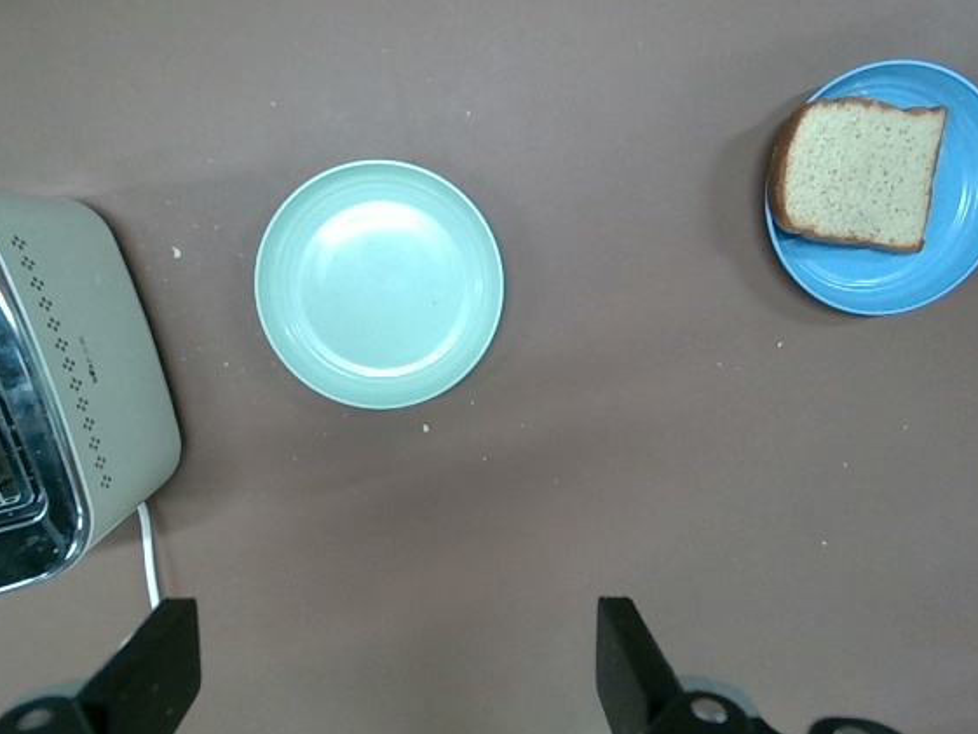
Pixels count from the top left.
Do I correct left or right to get aligned with the toaster?
=> left
How far is it, along the gripper's heading, from the fingertips to the toaster? [inches]
=> about 9.1 inches
